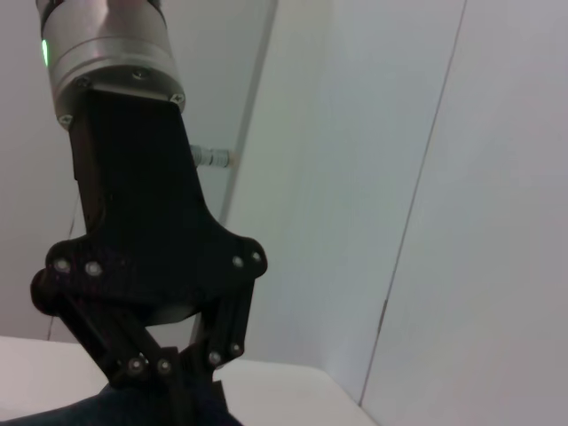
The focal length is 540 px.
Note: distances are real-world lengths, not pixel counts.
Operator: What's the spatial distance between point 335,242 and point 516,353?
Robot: 37.7 centimeters
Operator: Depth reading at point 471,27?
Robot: 66.1 centimeters
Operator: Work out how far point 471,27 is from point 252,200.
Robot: 68.0 centimeters
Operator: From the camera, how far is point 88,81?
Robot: 22.6 centimeters
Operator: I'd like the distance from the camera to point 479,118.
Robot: 62.2 centimeters
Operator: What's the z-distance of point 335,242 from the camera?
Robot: 86.0 centimeters
